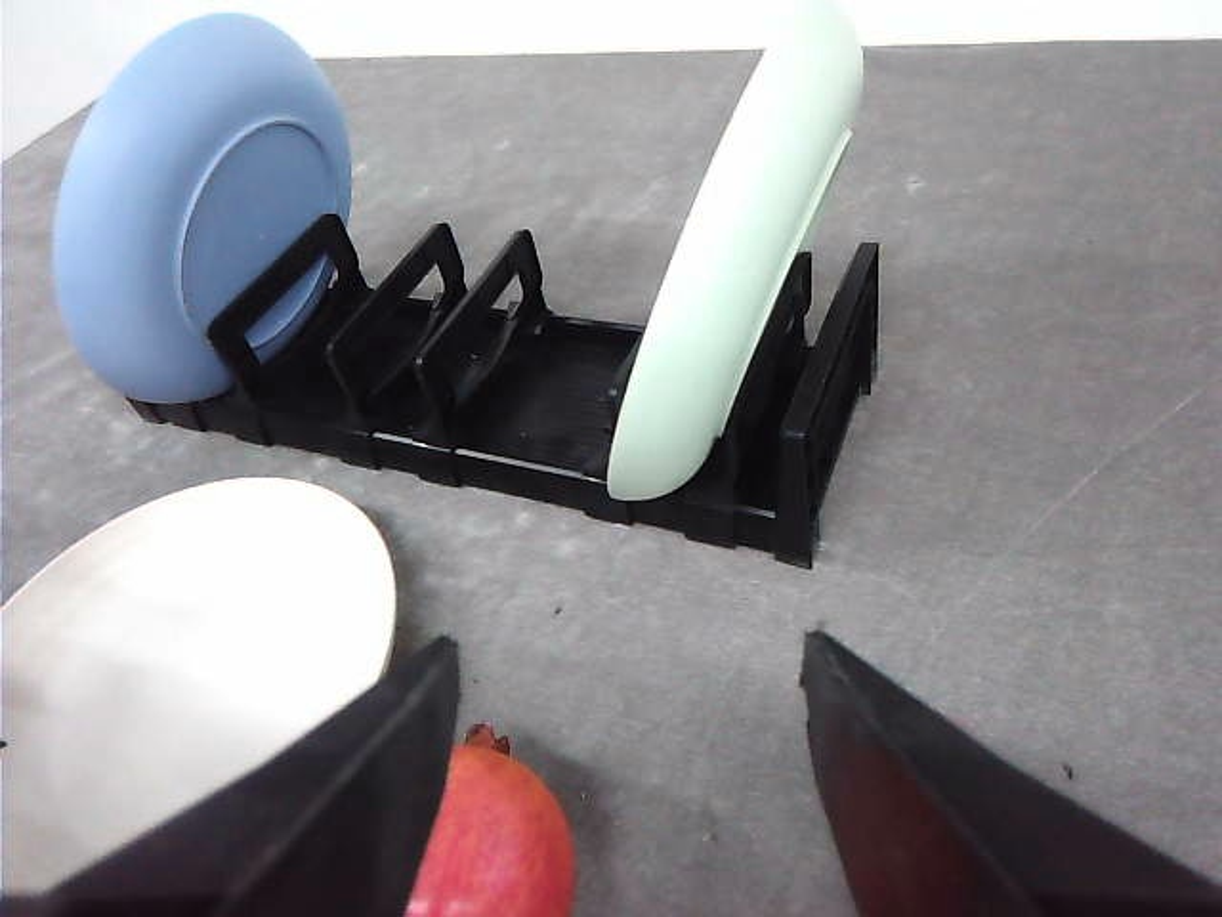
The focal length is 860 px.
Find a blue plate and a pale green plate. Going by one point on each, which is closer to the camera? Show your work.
Blue plate: at (201, 201), depth ≈ 38.8 cm
Pale green plate: at (736, 251), depth ≈ 24.7 cm
Depths: 24.7 < 38.8
Closer to the camera: pale green plate
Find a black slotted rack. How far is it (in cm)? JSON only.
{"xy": [556, 409], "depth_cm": 44.3}
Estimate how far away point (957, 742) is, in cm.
9.2
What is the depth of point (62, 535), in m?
0.46
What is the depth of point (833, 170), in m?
0.28
